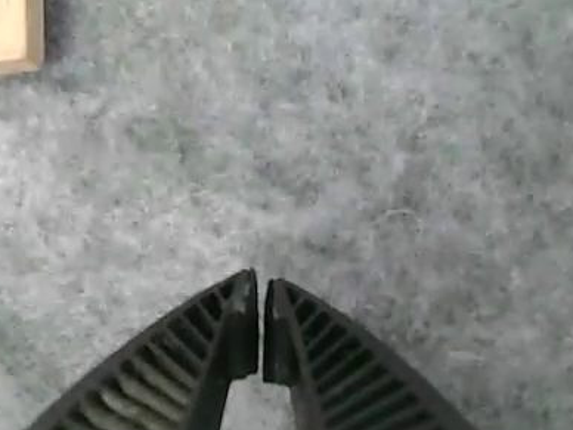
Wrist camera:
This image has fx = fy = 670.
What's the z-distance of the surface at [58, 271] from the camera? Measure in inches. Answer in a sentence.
The camera's distance to the surface at [58, 271] comes out to 5.5 inches.
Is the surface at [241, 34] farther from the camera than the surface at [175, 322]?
Yes
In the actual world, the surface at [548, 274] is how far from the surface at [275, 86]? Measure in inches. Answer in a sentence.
The 3D distance between the surface at [548, 274] and the surface at [275, 86] comes to 2.6 inches.
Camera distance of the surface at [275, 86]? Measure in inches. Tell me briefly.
The depth at the surface at [275, 86] is 5.4 inches.
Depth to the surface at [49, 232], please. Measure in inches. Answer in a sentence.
The camera sees the surface at [49, 232] at a depth of 5.6 inches.
